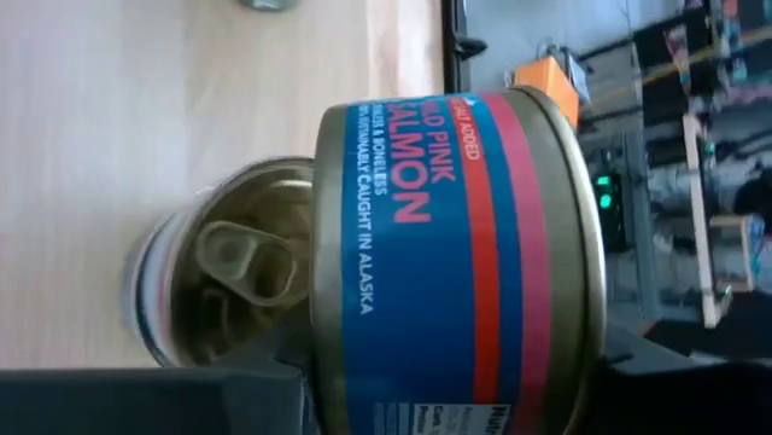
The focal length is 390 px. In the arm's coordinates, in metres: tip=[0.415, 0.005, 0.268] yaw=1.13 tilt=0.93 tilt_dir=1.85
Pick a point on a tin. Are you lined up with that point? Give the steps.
Tin: pixel (460, 290)
Spot straight below the gripper: (238, 291)
Error right in the image: about -0.031 m, ignoring height (the point only appears right of the landing spot because of the viewpoint)
Error up in the image: about -0.002 m
Image right, in the arm's axes = (cos(yaw), sin(yaw)) = (cos(1.13), sin(1.13)) = (0.427, 0.904)
Image up, in the arm's axes = (-sin(yaw), cos(yaw)) = (-0.904, 0.427)
Move = error right * image right + error up * image up = -0.031 * (0.427, 0.904) + (-0.002) * (-0.904, 0.427) = (-0.011, -0.029) m
Target = tip + move = (0.415, 0.005) + (-0.011, -0.029) = (0.404, -0.024) m
Distance to move = sqrt((-0.011)^2 + (-0.029)^2) = 0.031 m
Lined up (within 0.02 m)? 0.031 >= 0.02, so no
